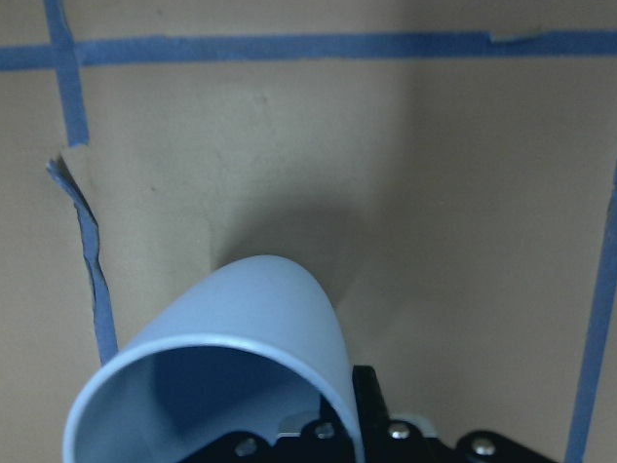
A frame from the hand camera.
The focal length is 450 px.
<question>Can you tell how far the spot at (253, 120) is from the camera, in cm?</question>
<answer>Somewhere near 19.4 cm.</answer>
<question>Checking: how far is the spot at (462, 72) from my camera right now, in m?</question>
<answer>Looks like 0.185 m.</answer>
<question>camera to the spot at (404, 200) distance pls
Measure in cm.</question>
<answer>Close to 20.1 cm.</answer>
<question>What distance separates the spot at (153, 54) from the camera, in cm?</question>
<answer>About 18.8 cm.</answer>
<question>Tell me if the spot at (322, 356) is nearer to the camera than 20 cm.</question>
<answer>Yes.</answer>
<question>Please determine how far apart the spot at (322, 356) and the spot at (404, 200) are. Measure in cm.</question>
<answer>9.4 cm or so.</answer>
